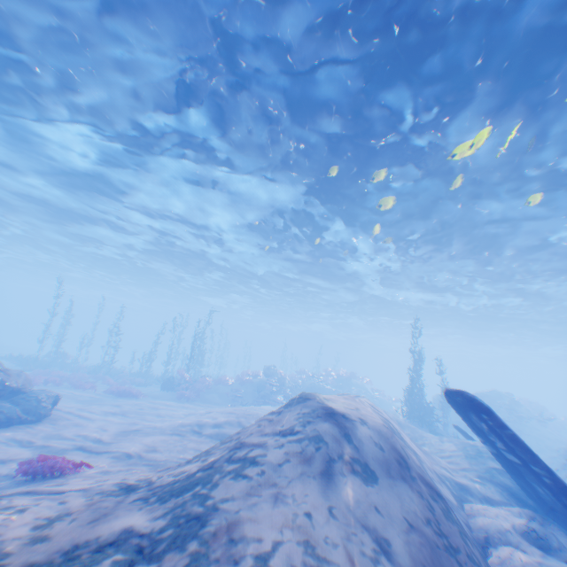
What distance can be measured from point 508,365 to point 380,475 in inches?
3551

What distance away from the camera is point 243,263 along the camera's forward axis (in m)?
27.9

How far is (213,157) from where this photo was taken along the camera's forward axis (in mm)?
13477

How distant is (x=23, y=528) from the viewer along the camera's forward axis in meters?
3.34

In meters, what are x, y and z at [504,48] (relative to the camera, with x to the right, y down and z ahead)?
(5.86, -6.23, 7.51)

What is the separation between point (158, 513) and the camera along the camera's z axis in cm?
348

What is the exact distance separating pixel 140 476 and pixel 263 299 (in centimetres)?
3770

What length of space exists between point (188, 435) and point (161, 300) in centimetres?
5305

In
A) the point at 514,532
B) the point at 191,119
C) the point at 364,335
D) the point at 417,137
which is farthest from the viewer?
the point at 364,335

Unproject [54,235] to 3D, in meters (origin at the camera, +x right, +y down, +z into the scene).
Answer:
(-23.06, -4.86, 28.55)

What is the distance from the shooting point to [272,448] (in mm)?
4496

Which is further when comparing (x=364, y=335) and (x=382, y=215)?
(x=364, y=335)

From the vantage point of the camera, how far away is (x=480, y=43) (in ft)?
24.6

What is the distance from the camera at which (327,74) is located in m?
8.91

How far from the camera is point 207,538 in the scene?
9.75 feet

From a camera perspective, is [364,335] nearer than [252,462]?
No

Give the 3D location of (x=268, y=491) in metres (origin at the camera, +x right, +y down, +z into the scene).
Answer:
(-0.19, 2.71, 3.70)

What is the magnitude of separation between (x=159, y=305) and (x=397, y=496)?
227 feet

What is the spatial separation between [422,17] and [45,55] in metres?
12.0

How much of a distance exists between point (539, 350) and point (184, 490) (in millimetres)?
61953

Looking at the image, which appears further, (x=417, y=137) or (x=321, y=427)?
(x=417, y=137)

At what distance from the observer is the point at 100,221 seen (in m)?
23.3

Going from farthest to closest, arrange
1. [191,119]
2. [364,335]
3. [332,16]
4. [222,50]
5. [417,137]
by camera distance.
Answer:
[364,335] → [191,119] → [417,137] → [222,50] → [332,16]
